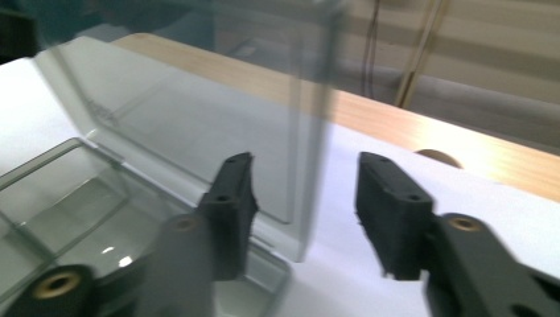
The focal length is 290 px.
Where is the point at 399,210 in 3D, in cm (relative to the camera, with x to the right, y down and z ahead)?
(3.0, 1.3, 7.1)

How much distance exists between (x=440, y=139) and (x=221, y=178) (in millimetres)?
316

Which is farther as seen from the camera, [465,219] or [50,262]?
[50,262]

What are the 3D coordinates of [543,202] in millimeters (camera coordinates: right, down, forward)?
(220, 37, 238)

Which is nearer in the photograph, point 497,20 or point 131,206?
point 131,206

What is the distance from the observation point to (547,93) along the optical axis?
1169mm

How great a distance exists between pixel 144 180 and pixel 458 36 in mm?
1390

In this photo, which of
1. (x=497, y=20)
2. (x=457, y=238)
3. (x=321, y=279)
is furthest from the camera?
(x=497, y=20)

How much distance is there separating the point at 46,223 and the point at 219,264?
20.6 centimetres

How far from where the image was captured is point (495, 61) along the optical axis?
3.863ft

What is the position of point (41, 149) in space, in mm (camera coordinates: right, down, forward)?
(-225, -8, 270)

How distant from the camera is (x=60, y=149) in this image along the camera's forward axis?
215 mm

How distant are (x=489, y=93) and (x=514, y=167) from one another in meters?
1.33

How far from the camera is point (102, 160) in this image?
0.702 feet

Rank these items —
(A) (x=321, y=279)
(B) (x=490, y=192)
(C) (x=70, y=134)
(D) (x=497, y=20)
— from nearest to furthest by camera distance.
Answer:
(A) (x=321, y=279) → (B) (x=490, y=192) → (C) (x=70, y=134) → (D) (x=497, y=20)

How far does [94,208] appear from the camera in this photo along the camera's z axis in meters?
0.22

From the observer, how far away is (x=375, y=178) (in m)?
0.08

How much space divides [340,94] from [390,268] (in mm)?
339

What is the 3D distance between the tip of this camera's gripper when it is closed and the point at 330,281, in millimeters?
108

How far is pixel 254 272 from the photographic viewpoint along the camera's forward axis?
0.19 metres

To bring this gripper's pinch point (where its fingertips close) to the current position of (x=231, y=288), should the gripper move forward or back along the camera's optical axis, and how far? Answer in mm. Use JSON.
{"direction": "forward", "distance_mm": 69}

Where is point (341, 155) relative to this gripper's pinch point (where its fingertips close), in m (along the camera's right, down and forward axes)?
(0.050, -0.009, 0.160)

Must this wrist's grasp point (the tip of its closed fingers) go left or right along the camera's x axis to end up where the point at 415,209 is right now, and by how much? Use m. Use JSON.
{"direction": "right", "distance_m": 0.024}

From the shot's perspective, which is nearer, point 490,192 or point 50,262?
point 50,262

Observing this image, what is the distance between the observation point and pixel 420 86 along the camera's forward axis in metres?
1.42

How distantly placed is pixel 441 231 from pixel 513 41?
144.7 centimetres

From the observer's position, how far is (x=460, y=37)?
1.18 m
